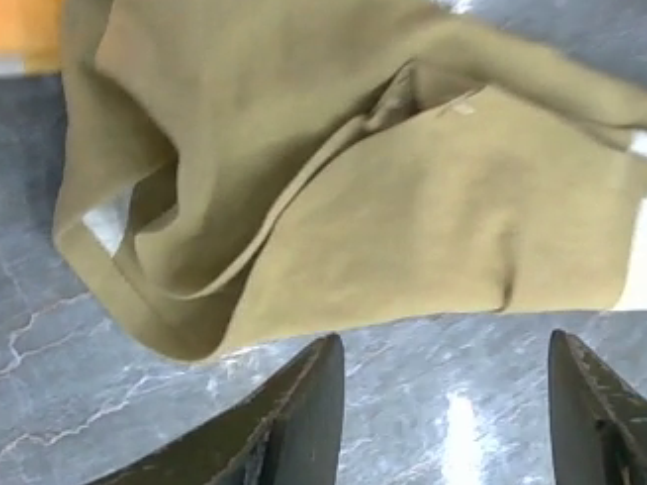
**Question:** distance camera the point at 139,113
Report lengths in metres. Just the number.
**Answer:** 0.182

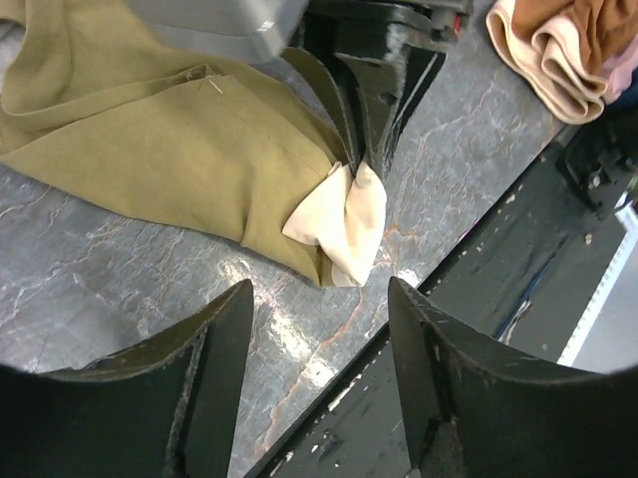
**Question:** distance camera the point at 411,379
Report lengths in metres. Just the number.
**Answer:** 0.110

